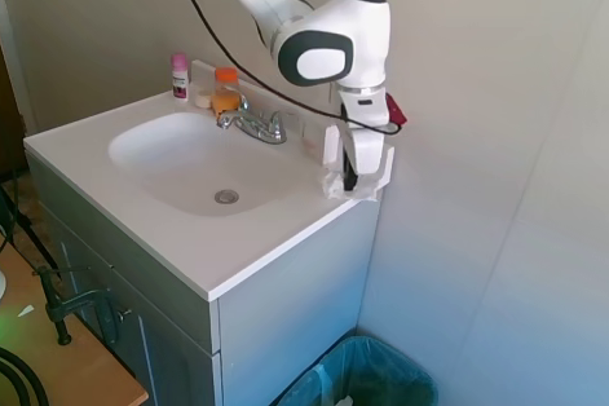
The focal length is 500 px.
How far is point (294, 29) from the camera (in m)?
0.699
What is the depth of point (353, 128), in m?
0.759
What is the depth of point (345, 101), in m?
0.764
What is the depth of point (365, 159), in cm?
77.4
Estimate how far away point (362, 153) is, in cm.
76.7
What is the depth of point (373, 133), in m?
0.758
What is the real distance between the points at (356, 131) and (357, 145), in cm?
2.1
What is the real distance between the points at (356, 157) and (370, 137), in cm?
3.6
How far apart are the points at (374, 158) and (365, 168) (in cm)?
2.2
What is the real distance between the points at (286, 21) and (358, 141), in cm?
20.4
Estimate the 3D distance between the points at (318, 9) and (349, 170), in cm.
28.2
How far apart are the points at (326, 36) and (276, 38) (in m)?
0.078
